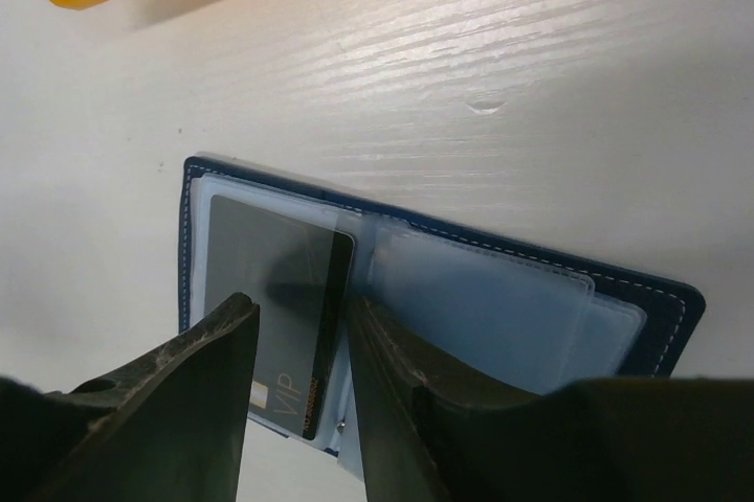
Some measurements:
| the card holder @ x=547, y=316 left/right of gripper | Right. |
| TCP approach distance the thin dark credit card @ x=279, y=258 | 15 millimetres. |
